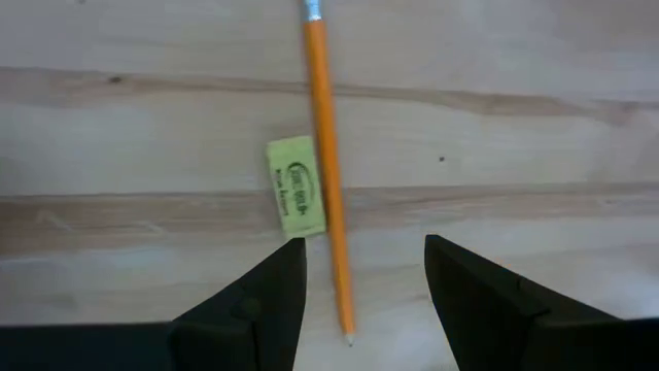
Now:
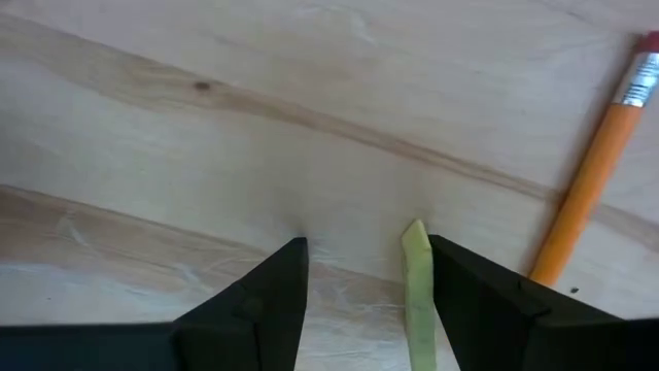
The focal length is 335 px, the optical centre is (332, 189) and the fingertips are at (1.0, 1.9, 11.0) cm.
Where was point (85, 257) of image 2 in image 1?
[68, 236]
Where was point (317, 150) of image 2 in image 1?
[218, 105]
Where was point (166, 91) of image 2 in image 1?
[91, 91]
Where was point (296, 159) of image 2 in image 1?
[205, 116]
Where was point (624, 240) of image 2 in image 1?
[460, 112]
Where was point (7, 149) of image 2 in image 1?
out of view
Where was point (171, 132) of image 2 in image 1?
[106, 121]
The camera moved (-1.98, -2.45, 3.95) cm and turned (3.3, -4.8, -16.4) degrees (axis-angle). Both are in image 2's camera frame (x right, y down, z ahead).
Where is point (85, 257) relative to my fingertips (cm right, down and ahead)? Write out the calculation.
In image 1: (68, 236)
Lens distortion: small
Without the rotation = (68, 236) rotated by (-3.3, 4.8, 16.4) degrees = (105, 184)
Disparity in y = 184 − 257 = -73 px
Pixels from centre = 184 − 189 = -5 px
Depth = (focal length × move down − pixels from centre × move ahead) ÷ disparity = (335 × (-2.45) − (-5) × 3.95) ÷ (-73) = (-820.75 − (-19.75)) ÷ (-73) = -801 ÷ (-73) = 11.0 cm
Right of the camera = (x − centre x) × depth ÷ focal length = (85 − 332) × 11.0 ÷ 335 = -8.1 cm
Down from the camera = (y − centre y) × depth ÷ focal length = (257 − 189) × 11.0 ÷ 335 = 2.2 cm
From the fingertips = (right, down, depth) − fingertips = (-8.1, 2.2, 11.0) − (1.0, 1.9, 11.0) = (-9.1, 0.3, 0.0) cm
Between the fingers? no
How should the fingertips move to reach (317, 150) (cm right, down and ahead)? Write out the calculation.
In image 1: (218, 105)
Lens distortion: small
Without the rotation = (218, 105) rotated by (-3.3, 4.8, 16.4) degrees = (274, 103)
Disparity in y = 103 − 150 = -47 px
Pixels from centre = 103 − 189 = -86 px
Depth = (focal length × move down − pixels from centre × move ahead) ÷ disparity = (335 × (-2.45) − (-86) × 3.95) ÷ (-47) = (-820.75 − (-339.7)) ÷ (-47) = -481.05 ÷ (-47) = 10.2 cm
Right of the camera = (x − centre x) × depth ÷ focal length = (317 − 332) × 10.2 ÷ 335 = -0.5 cm
Down from the camera = (y − centre y) × depth ÷ focal length = (150 − 189) × 10.2 ÷ 335 = -1.2 cm
From the fingertips = (right, down, depth) − fingertips = (-0.5, -1.2, 10.2) − (1.0, 1.9, 11.0) = (-1.5, -3.1, -0.8) cm
Between the fingers? no
